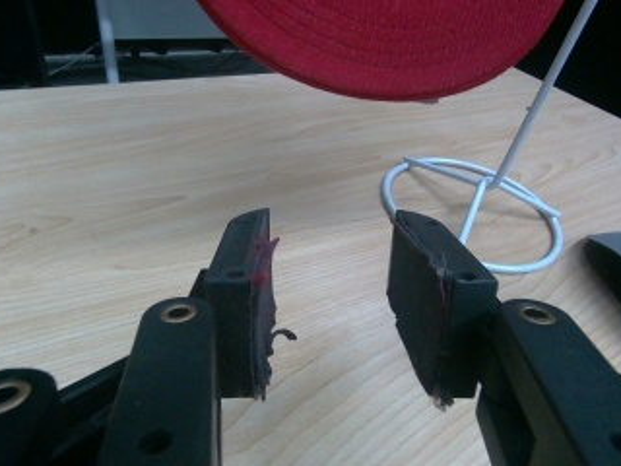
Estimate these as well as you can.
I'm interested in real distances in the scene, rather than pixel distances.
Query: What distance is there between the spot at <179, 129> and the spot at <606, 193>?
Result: 38.6 centimetres
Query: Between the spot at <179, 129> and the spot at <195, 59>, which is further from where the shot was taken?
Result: the spot at <195, 59>
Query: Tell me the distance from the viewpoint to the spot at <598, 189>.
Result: 39.6 centimetres
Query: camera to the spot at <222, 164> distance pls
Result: 32.6 centimetres
